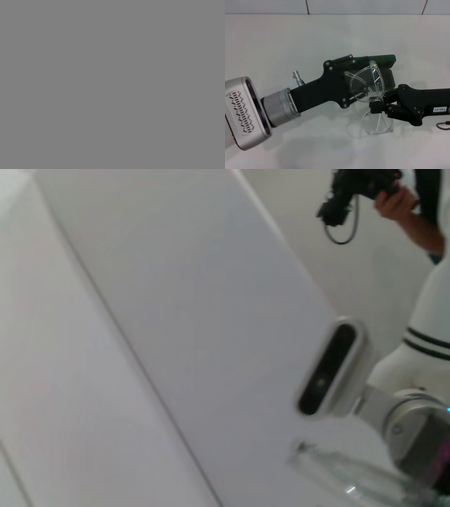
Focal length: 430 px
Point (x=14, y=492) has a depth from the camera of 49.7 cm.
Point (x=15, y=348) sits 62.3 cm from the camera.
Measured in 3D, the distance from point (x=247, y=296) to point (x=56, y=452) is 40.8 cm.
Relative to the camera, point (x=247, y=296) sits at a depth of 78.0 cm.
Point (x=191, y=250) lies at roughly 79.9 cm from the camera.
The camera is separated from point (x=194, y=267) by 80.2 cm.
